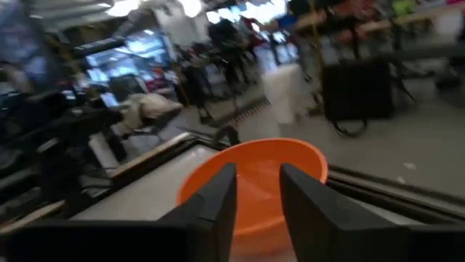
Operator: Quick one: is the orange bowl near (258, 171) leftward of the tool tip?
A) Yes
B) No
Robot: B
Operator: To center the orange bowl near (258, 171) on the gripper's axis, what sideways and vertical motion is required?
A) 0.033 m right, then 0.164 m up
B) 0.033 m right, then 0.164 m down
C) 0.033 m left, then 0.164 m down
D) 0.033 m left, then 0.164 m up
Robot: B
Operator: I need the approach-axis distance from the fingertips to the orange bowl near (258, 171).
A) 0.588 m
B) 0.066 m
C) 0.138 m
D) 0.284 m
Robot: D
